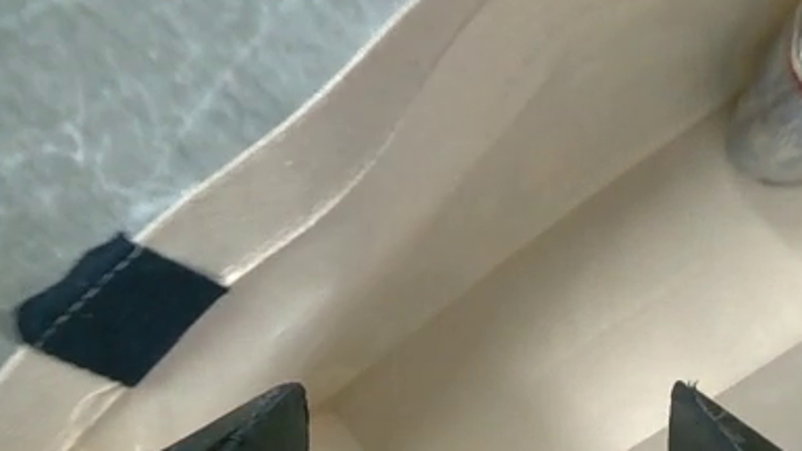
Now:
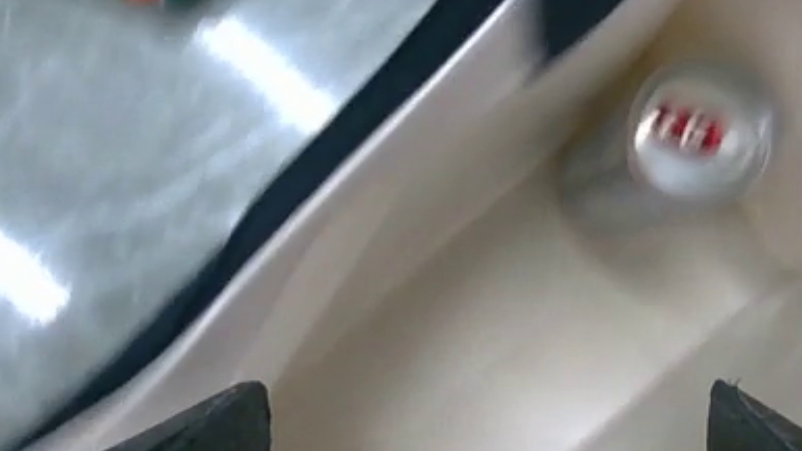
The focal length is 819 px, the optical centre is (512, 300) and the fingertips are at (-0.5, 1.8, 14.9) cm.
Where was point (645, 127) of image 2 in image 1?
out of view
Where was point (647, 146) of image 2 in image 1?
out of view
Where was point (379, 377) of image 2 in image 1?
[533, 303]
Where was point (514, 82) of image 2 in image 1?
out of view
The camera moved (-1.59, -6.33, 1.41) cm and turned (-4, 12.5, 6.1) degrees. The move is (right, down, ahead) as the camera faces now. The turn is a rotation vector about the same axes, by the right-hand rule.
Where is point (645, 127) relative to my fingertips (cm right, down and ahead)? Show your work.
Same point in image 1: out of view, so can't triangulate
Estimated depth ≈ 27.8 cm
Right of the camera = (x − centre x) × depth ÷ focal length = (645 − 512) × 27.8 ÷ 819 = 4.5 cm
Down from the camera = (y − centre y) × depth ÷ focal length = (127 − 300) × 27.8 ÷ 819 = -5.9 cm
From the fingertips = (right, down, depth) − fingertips = (4.5, -5.9, 27.8) − (-0.5, 1.8, 14.9) = (5.0, -7.7, 12.9) cm
Between the fingers? no
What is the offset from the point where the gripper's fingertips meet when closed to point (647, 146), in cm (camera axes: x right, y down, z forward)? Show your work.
Same point in image 1: out of view, so can't triangulate
Estimated depth ≈ 27.9 cm
Right of the camera = (x − centre x) × depth ÷ focal length = (647 − 512) × 27.9 ÷ 819 = 4.6 cm
Down from the camera = (y − centre y) × depth ÷ focal length = (146 − 300) × 27.9 ÷ 819 = -5.2 cm
From the fingertips = (right, down, depth) − fingertips = (4.6, -5.2, 27.9) − (-0.5, 1.8, 14.9) = (5.1, -7.0, 13.0) cm
Between the fingers? no
